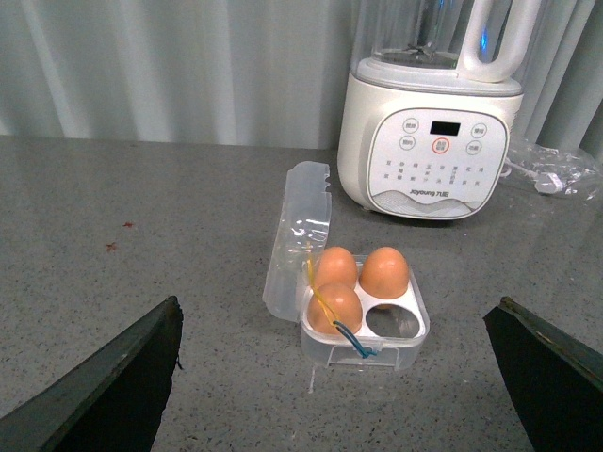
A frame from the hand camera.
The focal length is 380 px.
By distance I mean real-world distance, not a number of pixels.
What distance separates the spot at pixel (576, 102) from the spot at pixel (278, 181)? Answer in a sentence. A straight line from the spot at pixel (576, 102) to the spot at pixel (278, 181) would be 53.1 centimeters long.
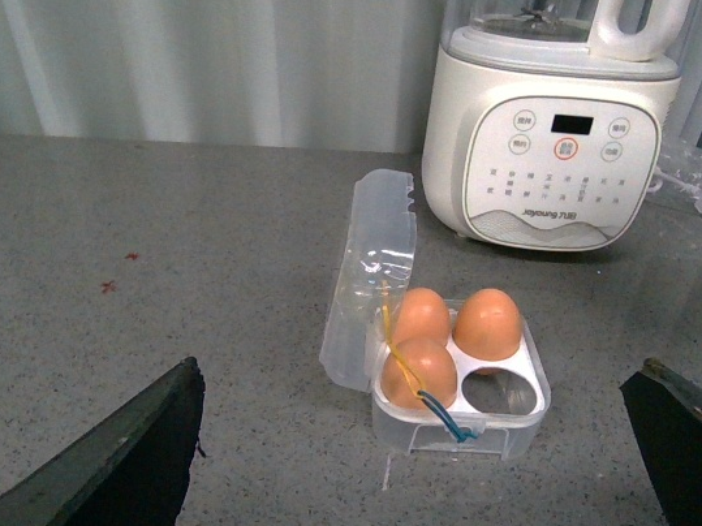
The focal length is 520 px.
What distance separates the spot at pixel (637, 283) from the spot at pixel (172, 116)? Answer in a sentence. A straight line from the spot at pixel (637, 283) to the spot at pixel (172, 116) would be 58.9 centimeters long.
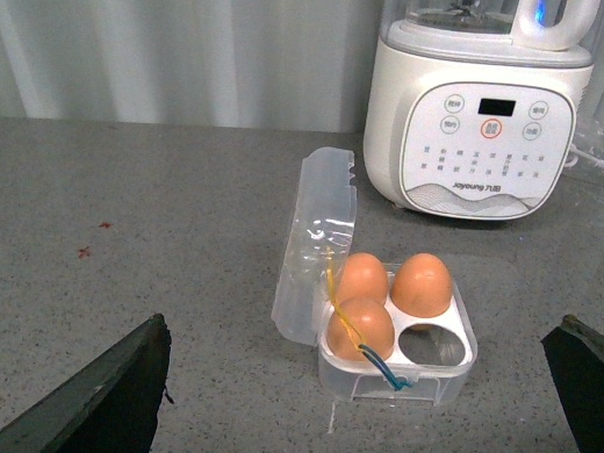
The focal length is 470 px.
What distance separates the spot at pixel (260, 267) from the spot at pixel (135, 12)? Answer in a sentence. A straight line from the spot at pixel (260, 267) to the spot at pixel (135, 12) would be 44.0 centimeters long.
